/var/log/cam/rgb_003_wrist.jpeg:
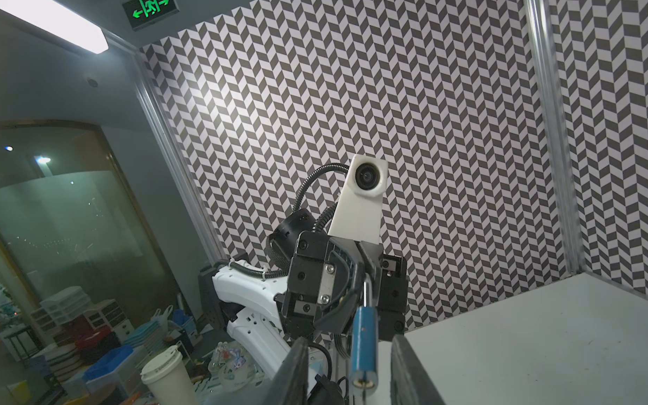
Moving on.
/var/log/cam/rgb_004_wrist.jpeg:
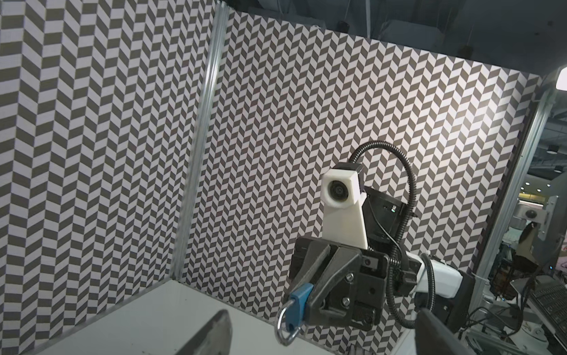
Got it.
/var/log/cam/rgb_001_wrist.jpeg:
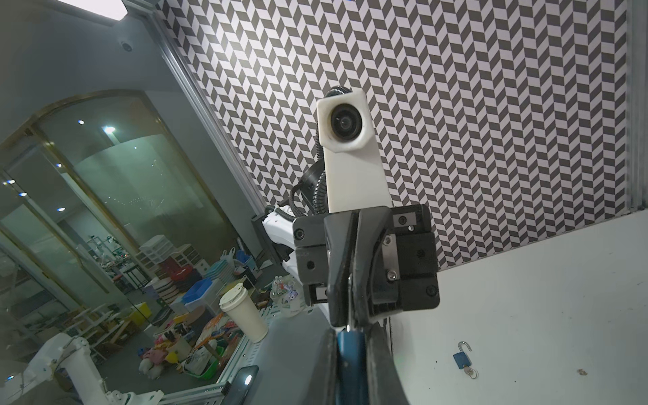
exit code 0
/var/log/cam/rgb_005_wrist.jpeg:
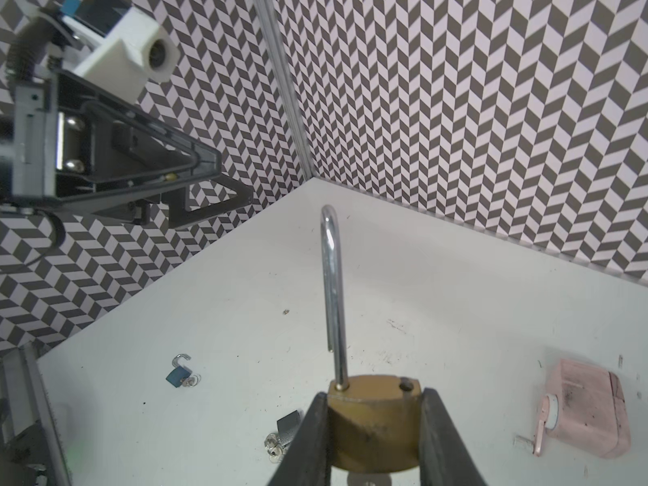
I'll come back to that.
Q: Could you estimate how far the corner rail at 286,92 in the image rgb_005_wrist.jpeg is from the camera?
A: 31.4 inches
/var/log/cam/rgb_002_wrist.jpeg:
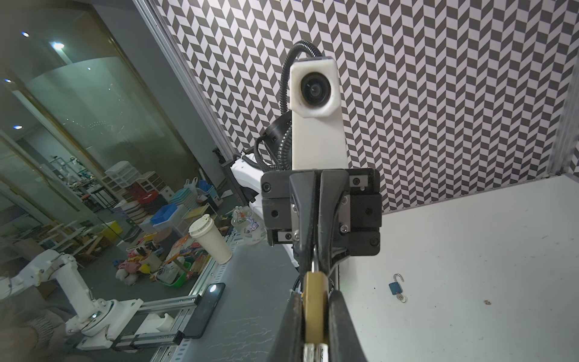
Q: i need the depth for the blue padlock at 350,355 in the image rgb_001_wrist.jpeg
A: 2.9 inches
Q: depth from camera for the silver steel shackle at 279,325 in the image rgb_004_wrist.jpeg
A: 5.0 inches
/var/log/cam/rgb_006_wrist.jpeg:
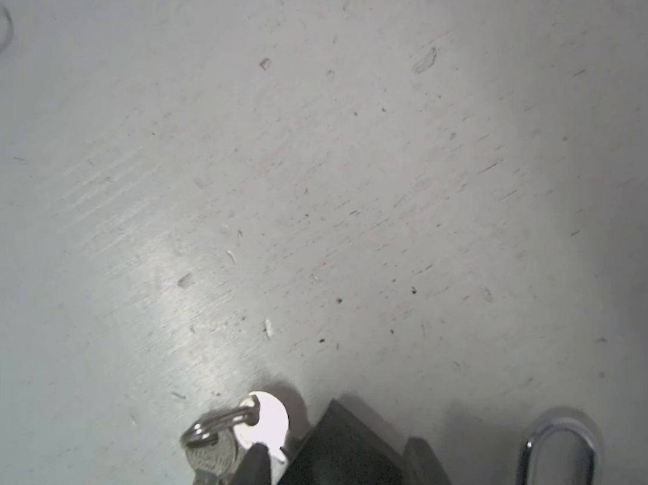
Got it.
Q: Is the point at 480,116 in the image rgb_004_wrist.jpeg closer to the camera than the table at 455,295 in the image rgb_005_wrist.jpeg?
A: no
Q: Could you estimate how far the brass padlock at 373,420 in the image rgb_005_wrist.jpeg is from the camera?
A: 2.9 inches
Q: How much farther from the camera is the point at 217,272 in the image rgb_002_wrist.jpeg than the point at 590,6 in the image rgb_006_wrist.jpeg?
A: 26.3 inches
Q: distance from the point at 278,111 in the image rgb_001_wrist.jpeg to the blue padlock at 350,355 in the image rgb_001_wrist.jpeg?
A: 25.7 inches
